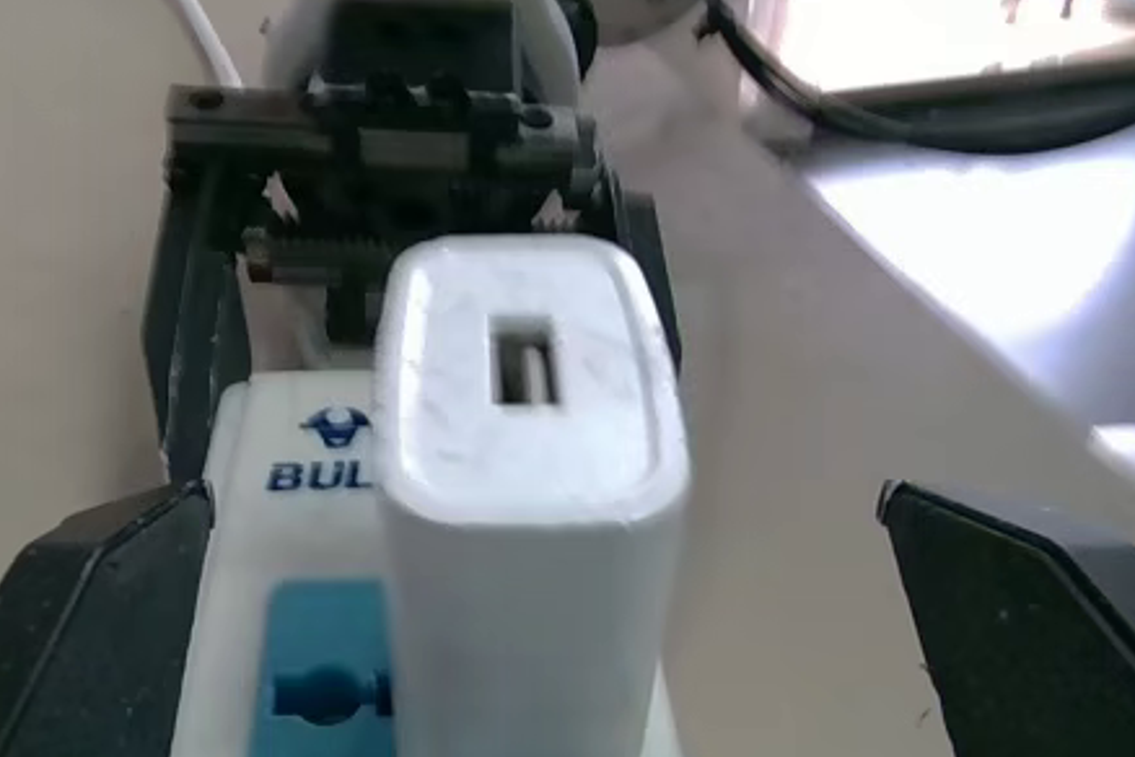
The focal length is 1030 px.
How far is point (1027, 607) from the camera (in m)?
0.079
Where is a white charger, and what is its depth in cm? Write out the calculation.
Position in the image: (527, 543)
Edge pixels: (387, 549), (677, 549)
Size in the image = 677 - 387 = 290 px
True size ≈ 2.4 cm
Depth = focal length · true size / size in the image = 1030 · 2.4 / 290 = 8.5 cm
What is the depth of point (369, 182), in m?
0.185
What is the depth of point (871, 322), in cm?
23.3
